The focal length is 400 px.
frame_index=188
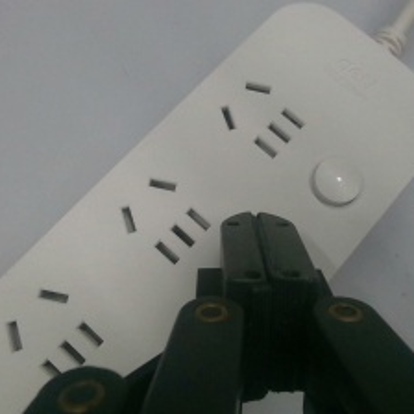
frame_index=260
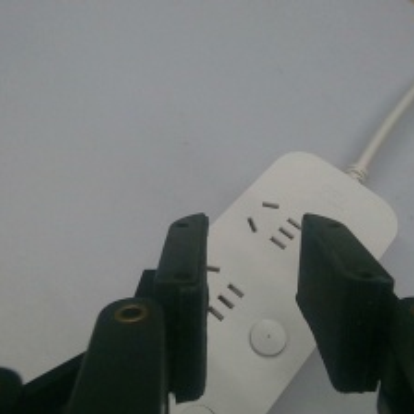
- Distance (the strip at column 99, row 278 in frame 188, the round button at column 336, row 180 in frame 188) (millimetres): 73
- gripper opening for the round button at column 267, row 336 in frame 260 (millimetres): 14
